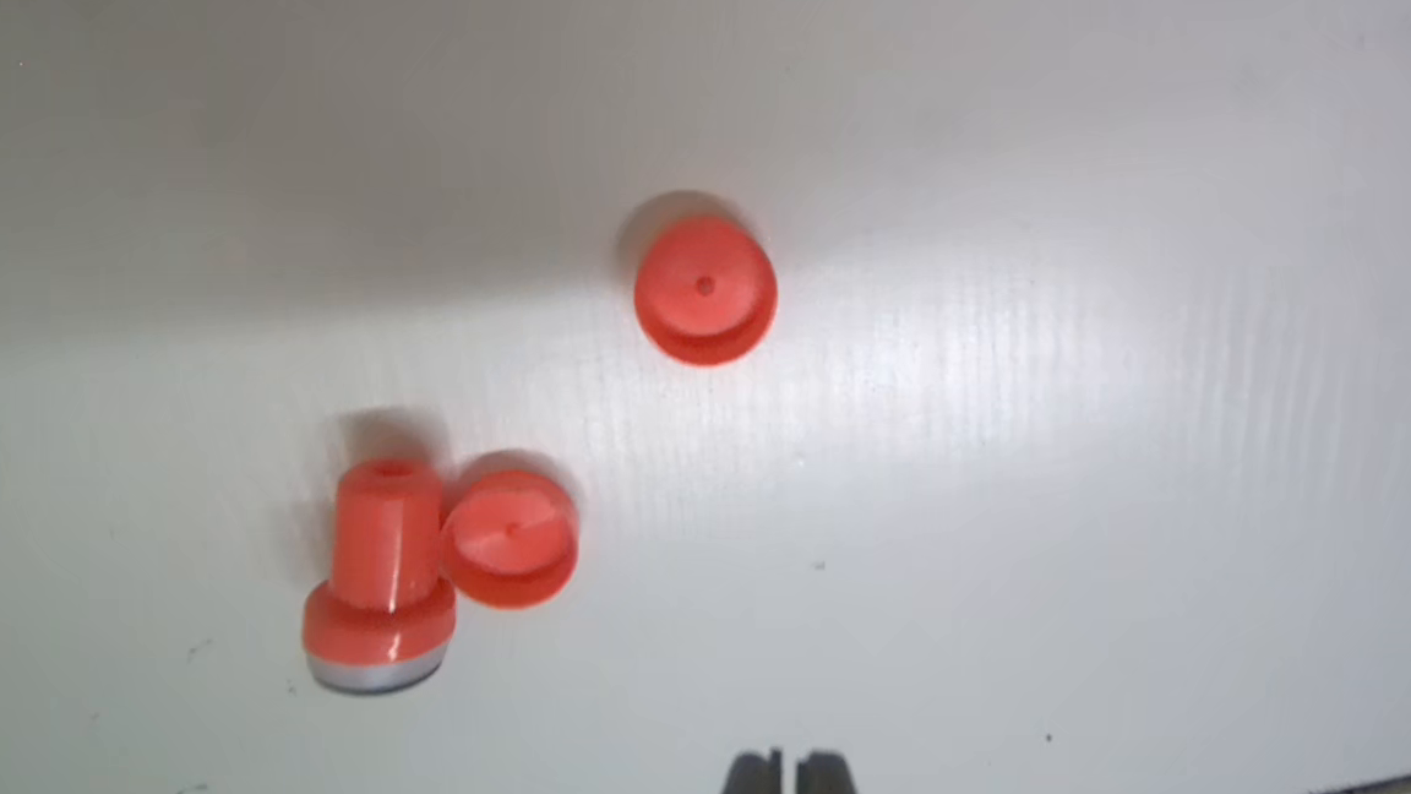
Jaw opening for the red cap located at (x=709, y=286)?
Options: 26 millimeters | 14 millimeters | 50 millimeters
26 millimeters
Checking: how far is the red cap located at (x=709, y=286) from my camera right now?
Options: 87 millimeters | 156 millimeters | 48 millimeters | 281 millimeters
156 millimeters
